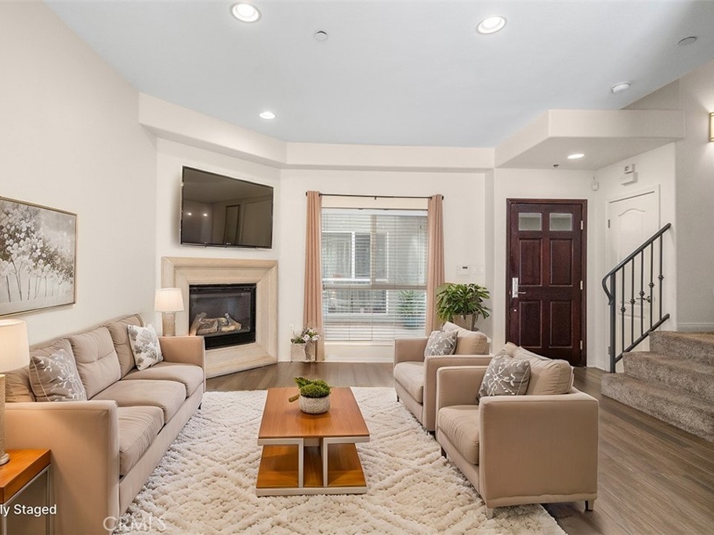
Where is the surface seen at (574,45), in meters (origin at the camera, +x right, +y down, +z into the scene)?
(1.67, -1.71, 3.13)

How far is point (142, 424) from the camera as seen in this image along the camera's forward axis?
7.61 ft

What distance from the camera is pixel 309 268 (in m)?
5.72

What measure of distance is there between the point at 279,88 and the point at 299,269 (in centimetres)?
265

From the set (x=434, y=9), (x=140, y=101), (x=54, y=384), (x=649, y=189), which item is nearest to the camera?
(x=54, y=384)

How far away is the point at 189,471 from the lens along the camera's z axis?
2612 mm

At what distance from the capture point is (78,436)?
1913 millimetres

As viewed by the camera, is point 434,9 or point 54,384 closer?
point 54,384

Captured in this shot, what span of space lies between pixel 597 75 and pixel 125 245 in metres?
4.69

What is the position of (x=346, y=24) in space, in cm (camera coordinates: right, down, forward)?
(-8, -172, 283)

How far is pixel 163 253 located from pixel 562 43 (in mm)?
4364

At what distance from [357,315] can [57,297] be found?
3.87m

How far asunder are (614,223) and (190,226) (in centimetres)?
552

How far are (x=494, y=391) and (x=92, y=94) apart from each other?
12.8 feet

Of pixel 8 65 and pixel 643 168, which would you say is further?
pixel 643 168

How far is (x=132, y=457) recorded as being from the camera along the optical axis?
2109 millimetres

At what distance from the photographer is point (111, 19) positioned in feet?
9.26

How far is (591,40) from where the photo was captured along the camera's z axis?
306 cm

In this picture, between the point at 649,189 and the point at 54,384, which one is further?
the point at 649,189

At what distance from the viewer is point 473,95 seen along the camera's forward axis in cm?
408

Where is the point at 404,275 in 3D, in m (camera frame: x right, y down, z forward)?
(0.70, 0.12, 6.04)

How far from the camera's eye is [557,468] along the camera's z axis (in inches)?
88.8

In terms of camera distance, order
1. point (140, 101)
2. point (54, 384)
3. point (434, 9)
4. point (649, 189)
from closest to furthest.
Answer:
point (54, 384), point (434, 9), point (140, 101), point (649, 189)
